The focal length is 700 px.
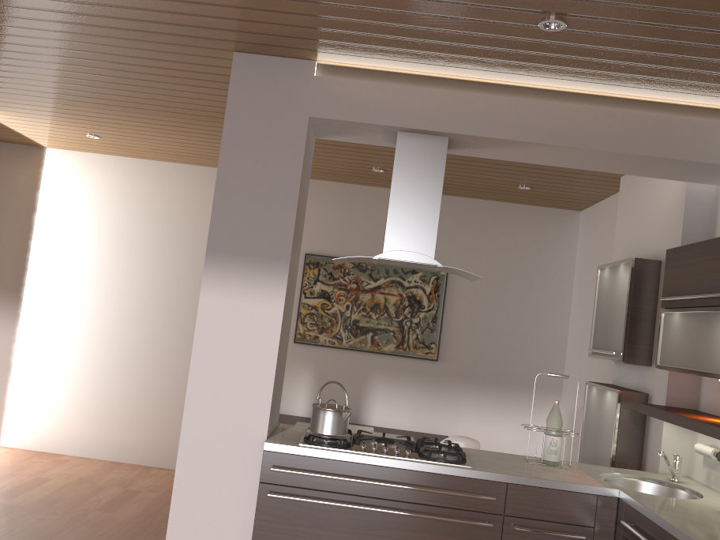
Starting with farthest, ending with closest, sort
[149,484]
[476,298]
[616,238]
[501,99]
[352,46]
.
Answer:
[476,298] > [149,484] > [616,238] > [501,99] > [352,46]

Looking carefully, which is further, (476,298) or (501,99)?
(476,298)

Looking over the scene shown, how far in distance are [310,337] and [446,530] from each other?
10.6 feet

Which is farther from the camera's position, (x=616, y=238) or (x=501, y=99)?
(x=616, y=238)

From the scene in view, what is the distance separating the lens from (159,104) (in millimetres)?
4435

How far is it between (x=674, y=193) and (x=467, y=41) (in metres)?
1.73

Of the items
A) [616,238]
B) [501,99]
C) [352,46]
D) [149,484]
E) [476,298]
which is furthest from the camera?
[476,298]

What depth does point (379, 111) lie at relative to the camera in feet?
10.9

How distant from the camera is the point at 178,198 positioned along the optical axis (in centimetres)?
628

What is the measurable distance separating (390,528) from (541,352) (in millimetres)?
3396

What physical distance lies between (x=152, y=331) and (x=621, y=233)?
397cm

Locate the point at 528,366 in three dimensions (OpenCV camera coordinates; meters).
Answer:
(1.47, 0.84, 6.14)

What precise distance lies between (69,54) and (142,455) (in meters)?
3.71

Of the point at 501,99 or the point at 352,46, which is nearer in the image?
the point at 352,46

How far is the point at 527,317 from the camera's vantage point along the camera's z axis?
6168mm

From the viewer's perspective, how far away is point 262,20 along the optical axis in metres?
2.95

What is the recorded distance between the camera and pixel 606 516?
3.10 meters

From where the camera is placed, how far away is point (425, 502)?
3.11 meters

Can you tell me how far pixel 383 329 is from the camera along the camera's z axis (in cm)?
616

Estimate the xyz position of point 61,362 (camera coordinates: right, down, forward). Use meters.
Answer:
(-2.65, 0.83, 6.19)

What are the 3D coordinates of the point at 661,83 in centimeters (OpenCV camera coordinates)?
(132, -82, 311)

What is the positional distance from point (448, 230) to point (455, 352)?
1.08 m

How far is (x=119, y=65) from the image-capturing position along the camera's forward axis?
3.75 meters
